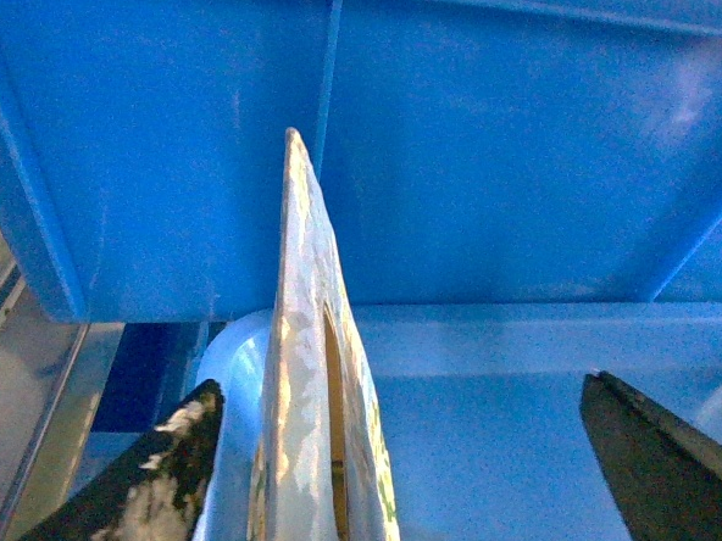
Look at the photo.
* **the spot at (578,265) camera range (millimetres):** 244
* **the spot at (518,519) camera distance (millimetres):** 201
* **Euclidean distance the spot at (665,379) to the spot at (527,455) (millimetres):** 101
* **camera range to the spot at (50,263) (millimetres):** 197
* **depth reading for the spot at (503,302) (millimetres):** 254
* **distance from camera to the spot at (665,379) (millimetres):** 263
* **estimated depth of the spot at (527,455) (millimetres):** 223
